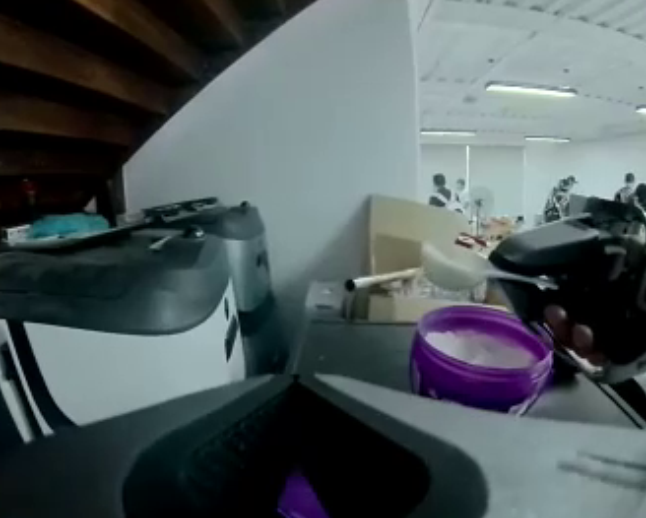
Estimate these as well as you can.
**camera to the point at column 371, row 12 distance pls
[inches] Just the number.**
49.9

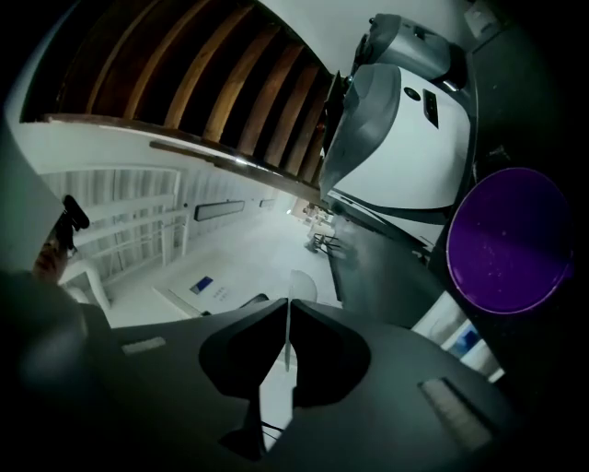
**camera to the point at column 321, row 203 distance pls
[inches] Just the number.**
57.5

